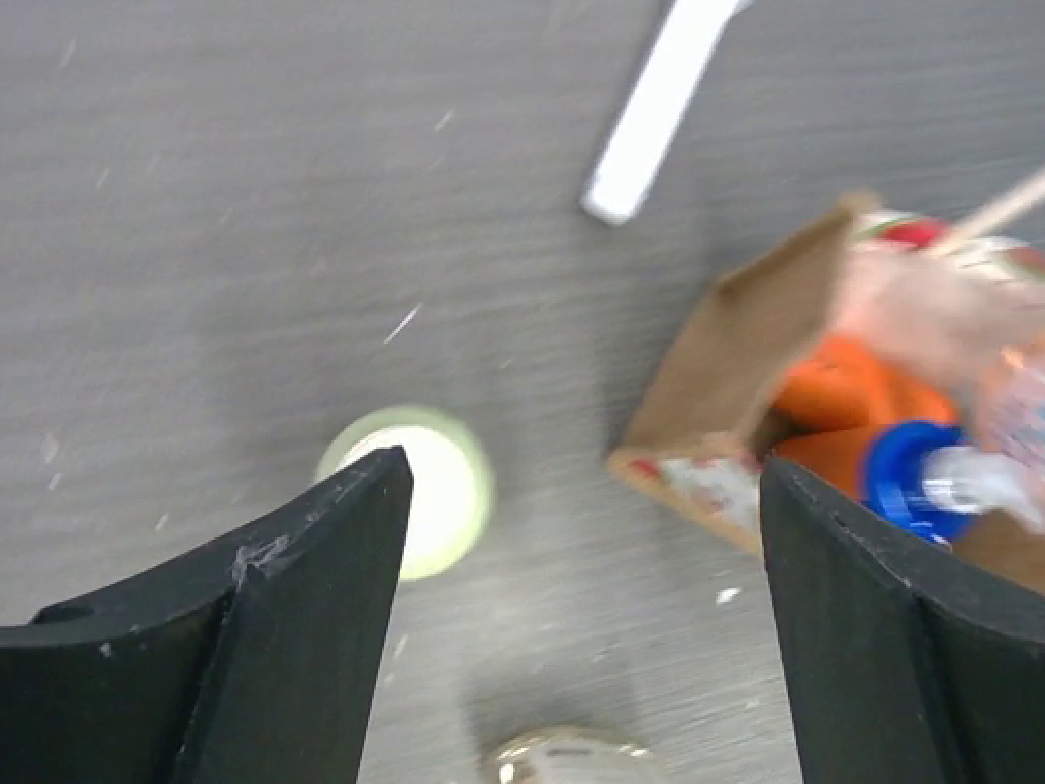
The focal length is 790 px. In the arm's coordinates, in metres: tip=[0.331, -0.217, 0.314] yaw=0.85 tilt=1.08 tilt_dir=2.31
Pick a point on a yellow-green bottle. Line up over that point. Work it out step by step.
Yellow-green bottle: pixel (447, 492)
Going straight down, the gripper lands at: (478, 505)
Gap right in the image ≈ -0.021 m
Gap up in the image ≈ 0.001 m
Image right, in the arm's axes = (cos(yaw), sin(yaw)) = (cos(0.85), sin(0.85)) = (0.660, 0.751)
Image up, in the arm's axes = (-sin(yaw), cos(yaw)) = (-0.751, 0.660)
Move = gap right × image right + gap up × image up = -0.021 × (0.660, 0.751) + 0.001 × (-0.751, 0.660) = (-0.015, -0.015) m
New position = tip + move = (0.331, -0.217) + (-0.015, -0.015) = (0.316, -0.232) m
Distance to move = √((-0.015)² + (-0.015)²) = 0.021 m
Already lined up (within 0.02 m)? 0.021 ≥ 0.02, so no
